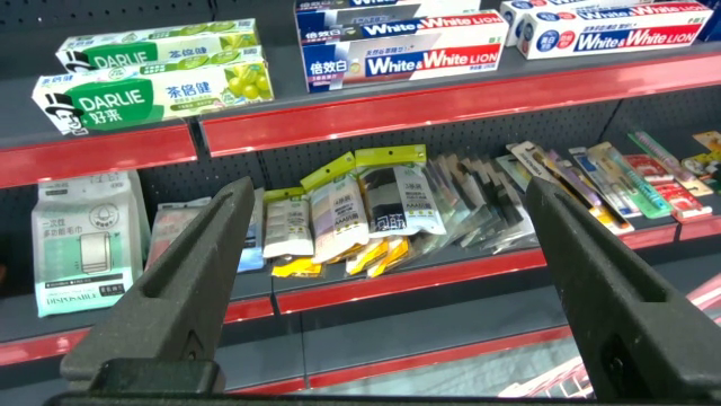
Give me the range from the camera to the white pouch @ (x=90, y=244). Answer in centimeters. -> Its depth is about 69.1 centimeters.
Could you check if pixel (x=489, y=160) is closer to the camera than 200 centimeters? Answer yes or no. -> Yes.
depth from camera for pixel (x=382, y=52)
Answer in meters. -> Roughly 0.389 meters from the viewpoint.
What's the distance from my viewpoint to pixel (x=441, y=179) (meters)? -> The camera is 0.795 meters from pixel (x=441, y=179).
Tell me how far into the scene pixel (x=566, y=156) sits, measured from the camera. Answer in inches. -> 35.0 inches, roughly.
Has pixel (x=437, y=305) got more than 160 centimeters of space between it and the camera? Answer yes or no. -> No.
